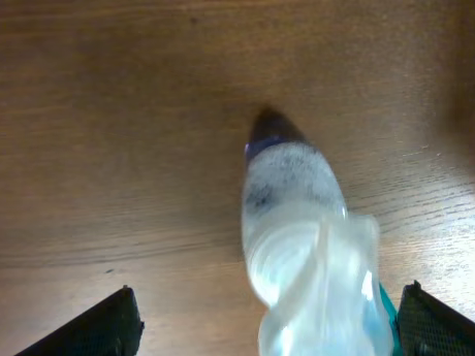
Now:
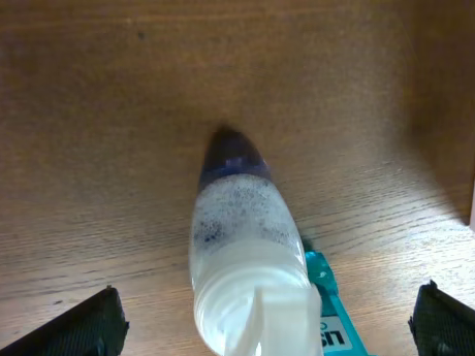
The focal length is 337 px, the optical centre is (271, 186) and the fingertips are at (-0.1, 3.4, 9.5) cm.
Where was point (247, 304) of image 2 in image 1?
[299, 254]
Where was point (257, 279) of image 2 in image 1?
[307, 234]
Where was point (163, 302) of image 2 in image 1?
[202, 277]
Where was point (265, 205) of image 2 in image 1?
[313, 172]
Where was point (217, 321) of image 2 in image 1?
[270, 271]
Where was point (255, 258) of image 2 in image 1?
[304, 217]
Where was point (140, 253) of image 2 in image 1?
[186, 228]
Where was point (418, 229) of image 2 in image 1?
[456, 216]
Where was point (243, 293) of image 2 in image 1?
[295, 245]
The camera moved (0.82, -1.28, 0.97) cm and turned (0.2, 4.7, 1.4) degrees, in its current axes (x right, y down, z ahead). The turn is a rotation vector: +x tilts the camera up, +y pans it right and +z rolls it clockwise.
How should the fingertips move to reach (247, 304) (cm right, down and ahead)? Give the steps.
Same point in image 1: (299, 254)
Lens distortion: small
Without the rotation = (299, 254) rotated by (-0.2, -4.7, -1.4) degrees = (273, 255)
Shift in y = 255 - 304 = -49 px
Pixels from centre = 255 - 186 = 69 px
Depth = (focal length × move down - pixels from centre × move ahead) / shift = (337 × (-1.28) - 69 × 0.97) / (-49) = (-431.36 - 66.93) / (-49) = -498.29 / (-49) = 10.2 cm
Right of the camera = (x - centre x) × depth / focal length = (247 - 271) × 10.2 / 337 = -0.7 cm
Down from the camera = (y - centre y) × depth / focal length = (304 - 186) × 10.2 / 337 = 3.6 cm
From the fingertips = (right, down, depth) - fingertips = (-0.7, 3.6, 10.2) - (-0.1, 3.4, 9.5) = (-0.6, 0.2, 0.7) cm
Between the fingers? maybe
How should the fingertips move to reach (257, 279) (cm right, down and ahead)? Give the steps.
Same point in image 1: (307, 234)
Lens distortion: small
Without the rotation = (307, 234) rotated by (-0.2, -4.7, -1.4) degrees = (280, 234)
Shift in y = 234 - 279 = -45 px
Pixels from centre = 234 - 186 = 48 px
Depth = (focal length × move down - pixels from centre × move ahead) / shift = (337 × (-1.28) - 48 × 0.97) / (-45) = (-431.36 - 46.56) / (-45) = -477.92 / (-45) = 10.6 cm
Right of the camera = (x - centre x) × depth / focal length = (257 - 271) × 10.6 / 337 = -0.4 cm
Down from the camera = (y - centre y) × depth / focal length = (279 - 186) × 10.6 / 337 = 2.9 cm
From the fingertips = (right, down, depth) - fingertips = (-0.4, 2.9, 10.6) - (-0.1, 3.4, 9.5) = (-0.3, -0.5, 1.1) cm
Between the fingers? maybe
